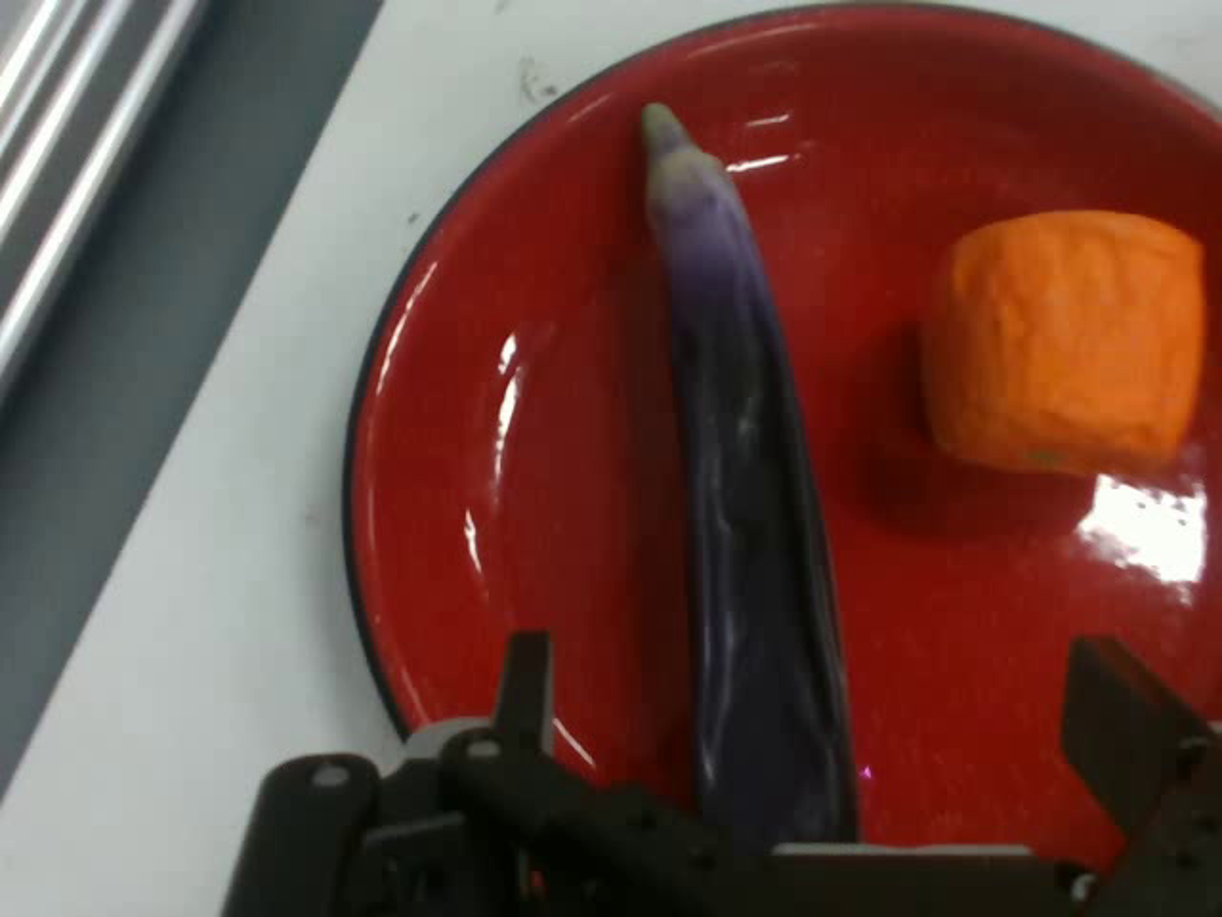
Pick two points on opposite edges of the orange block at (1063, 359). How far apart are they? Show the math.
Physical span ≈ 5.7 cm
Opposite edges: (1063, 211), (1063, 474)
Span in pixels = 474 - 211 = 263 px
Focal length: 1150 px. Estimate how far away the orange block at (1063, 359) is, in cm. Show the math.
Distance from the camera = focal length · physical span / span in pixels = 1150 · 5.7 / 263 = 24.9 cm
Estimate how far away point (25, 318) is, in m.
0.347
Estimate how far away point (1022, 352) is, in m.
0.247
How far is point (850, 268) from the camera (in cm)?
31.4
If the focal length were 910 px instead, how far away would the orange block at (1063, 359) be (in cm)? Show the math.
Distance from the camera = focal length · physical span / span in pixels = 910 · 5.7 / 263 = 19.7 cm
